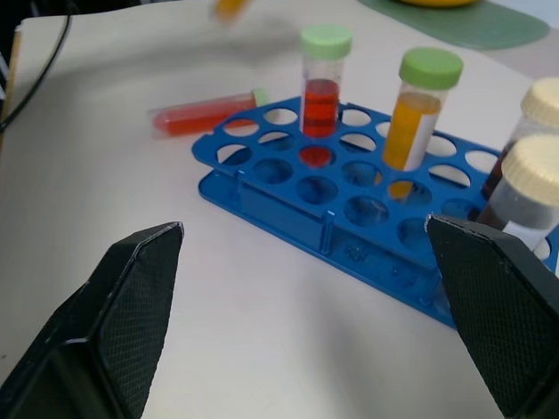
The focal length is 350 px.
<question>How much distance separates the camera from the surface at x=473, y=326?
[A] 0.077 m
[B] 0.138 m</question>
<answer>[A]</answer>
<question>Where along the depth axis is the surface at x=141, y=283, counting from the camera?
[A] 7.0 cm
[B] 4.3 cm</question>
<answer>[A]</answer>
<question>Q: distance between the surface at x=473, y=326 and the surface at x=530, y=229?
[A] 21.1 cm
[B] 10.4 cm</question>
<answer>[B]</answer>
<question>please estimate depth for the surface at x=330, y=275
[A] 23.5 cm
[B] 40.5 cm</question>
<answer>[A]</answer>
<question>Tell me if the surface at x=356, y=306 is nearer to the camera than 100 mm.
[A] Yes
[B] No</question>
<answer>[B]</answer>
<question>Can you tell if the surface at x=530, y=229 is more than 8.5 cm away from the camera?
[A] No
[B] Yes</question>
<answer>[B]</answer>
